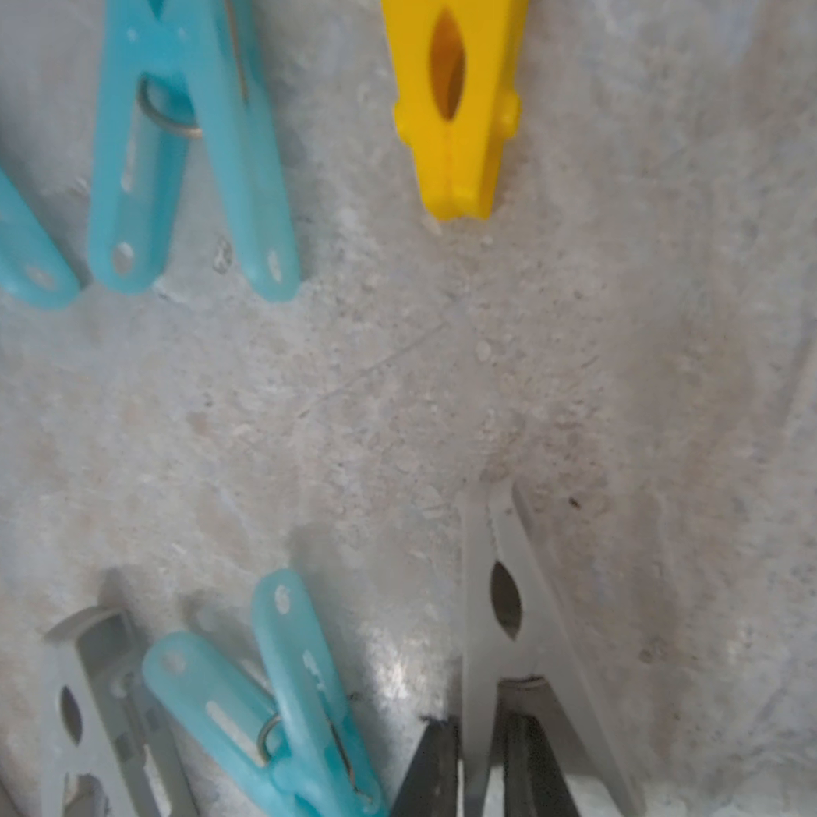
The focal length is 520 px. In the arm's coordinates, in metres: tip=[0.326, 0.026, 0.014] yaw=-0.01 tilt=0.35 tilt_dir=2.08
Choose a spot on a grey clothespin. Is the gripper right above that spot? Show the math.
Grey clothespin: at (507, 593)
Where the gripper would land: (484, 738)
Offset right in the image ≈ 0.004 m
Offset up in the image ≈ 0.029 m
Image right, in the arm's axes = (cos(yaw), sin(yaw)) = (cos(-0.01), sin(-0.01)) = (1.000, -0.010)
Image up, in the arm's axes = (-sin(yaw), cos(yaw)) = (0.010, 1.000)
Move = offset right * image right + offset up * image up = 0.004 * (1.000, -0.010) + 0.029 * (0.010, 1.000) = (0.004, 0.029) m
Target = tip + move = (0.326, 0.026) + (0.004, 0.029) = (0.330, 0.055) m
Length of the move = sqrt(0.004^2 + 0.029^2) = 0.029 m
Lined up (within 0.02 m)? 0.029 >= 0.02, so no
